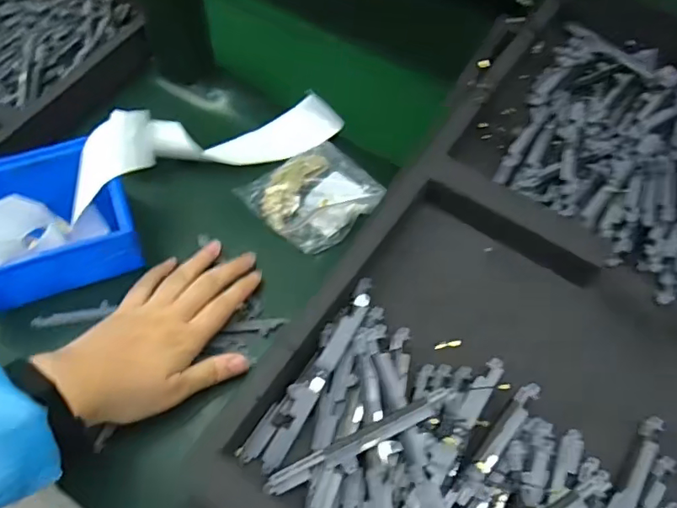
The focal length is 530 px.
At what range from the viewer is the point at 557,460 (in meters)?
0.254

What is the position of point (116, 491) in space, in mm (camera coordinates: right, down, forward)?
(-162, 174, 386)

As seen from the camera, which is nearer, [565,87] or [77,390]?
[77,390]

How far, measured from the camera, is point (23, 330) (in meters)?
0.450

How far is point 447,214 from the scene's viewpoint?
1.046 feet

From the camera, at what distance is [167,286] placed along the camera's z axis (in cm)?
42.7

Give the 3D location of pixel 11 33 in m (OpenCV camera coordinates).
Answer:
(-0.352, -0.238, 0.567)

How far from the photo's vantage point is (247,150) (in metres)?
0.523

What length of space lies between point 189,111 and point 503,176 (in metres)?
0.372

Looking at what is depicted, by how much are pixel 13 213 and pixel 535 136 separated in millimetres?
416

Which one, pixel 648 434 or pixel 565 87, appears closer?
pixel 648 434

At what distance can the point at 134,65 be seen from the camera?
0.550 metres

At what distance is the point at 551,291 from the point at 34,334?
417mm

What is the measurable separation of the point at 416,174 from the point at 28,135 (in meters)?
0.399

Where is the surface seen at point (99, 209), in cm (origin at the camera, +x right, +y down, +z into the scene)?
(-19.5, -3.6, 43.2)

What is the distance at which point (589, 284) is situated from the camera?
30.5cm

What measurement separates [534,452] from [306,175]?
32.3 cm

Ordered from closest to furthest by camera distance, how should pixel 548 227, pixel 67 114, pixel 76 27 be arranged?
1. pixel 548 227
2. pixel 67 114
3. pixel 76 27

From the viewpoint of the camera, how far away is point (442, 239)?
0.316 m

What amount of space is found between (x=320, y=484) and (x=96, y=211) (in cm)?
30.5

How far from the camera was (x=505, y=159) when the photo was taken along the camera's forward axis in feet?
1.073

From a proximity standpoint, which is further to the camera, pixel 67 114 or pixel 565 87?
pixel 67 114

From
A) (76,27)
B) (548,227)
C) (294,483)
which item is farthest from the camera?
(76,27)
